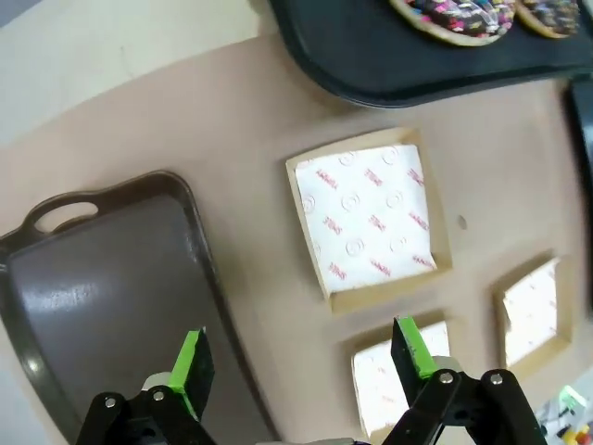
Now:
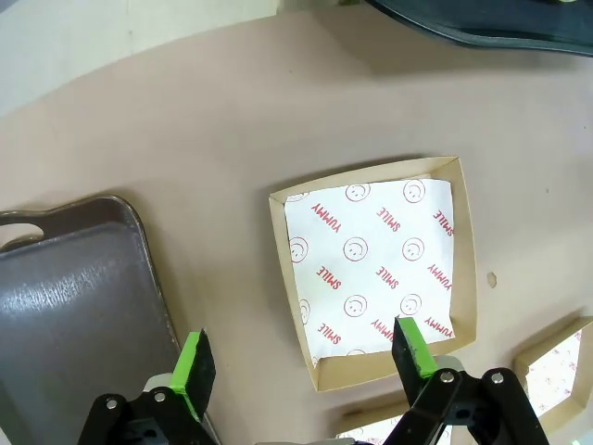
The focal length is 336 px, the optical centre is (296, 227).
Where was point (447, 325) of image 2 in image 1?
[429, 260]
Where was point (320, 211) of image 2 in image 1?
[322, 174]
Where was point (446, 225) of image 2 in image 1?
[418, 180]
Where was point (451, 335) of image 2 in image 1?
[434, 267]
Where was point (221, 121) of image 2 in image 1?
[243, 113]
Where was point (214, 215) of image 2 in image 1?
[242, 183]
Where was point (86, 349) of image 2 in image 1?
[134, 309]
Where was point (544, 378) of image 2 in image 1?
[526, 314]
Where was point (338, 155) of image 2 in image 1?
[331, 132]
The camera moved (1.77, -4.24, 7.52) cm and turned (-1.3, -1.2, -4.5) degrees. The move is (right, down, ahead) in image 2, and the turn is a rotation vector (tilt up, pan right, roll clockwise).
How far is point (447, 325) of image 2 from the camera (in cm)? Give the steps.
In image 1: (429, 260)
Lens distortion: too large to triangulate
Depth by eye ≈ 24.9 cm
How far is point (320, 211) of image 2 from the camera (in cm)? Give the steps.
In image 1: (322, 174)
Lens distortion: small
With the camera's turn undone = (322, 174) rotated by (1.3, 1.2, 4.5) degrees = (334, 169)
Disparity in y = 169 − 211 = -42 px
Pixels from centre = 169 − 227 = -58 px
Depth = (focal length × move down − pixels from centre × move ahead) ÷ disparity = (336 × (-4.24) − (-58) × 7.52) ÷ (-42) = (-1424.64 − (-436.16)) ÷ (-42) = -988.48 ÷ (-42) = 23.5 cm
